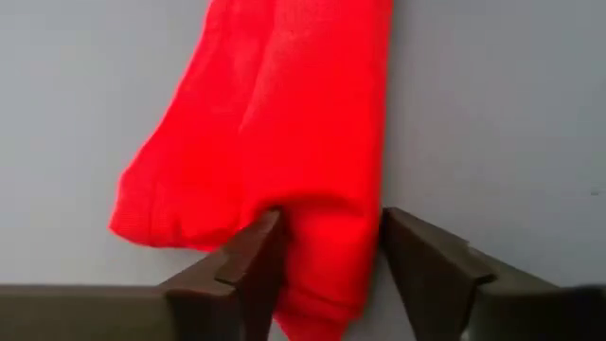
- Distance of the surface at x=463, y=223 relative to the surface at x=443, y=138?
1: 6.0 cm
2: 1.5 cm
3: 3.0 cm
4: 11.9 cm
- 3
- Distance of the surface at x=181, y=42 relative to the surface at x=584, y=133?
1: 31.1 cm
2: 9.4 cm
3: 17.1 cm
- 3
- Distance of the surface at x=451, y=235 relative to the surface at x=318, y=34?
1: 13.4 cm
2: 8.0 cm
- 2
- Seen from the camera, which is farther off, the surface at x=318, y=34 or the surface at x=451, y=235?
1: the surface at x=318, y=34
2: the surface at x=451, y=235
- 1
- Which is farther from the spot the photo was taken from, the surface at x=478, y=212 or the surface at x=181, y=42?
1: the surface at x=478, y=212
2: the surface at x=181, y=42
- 2
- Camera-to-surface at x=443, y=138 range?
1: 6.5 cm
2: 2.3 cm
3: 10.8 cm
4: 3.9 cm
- 3
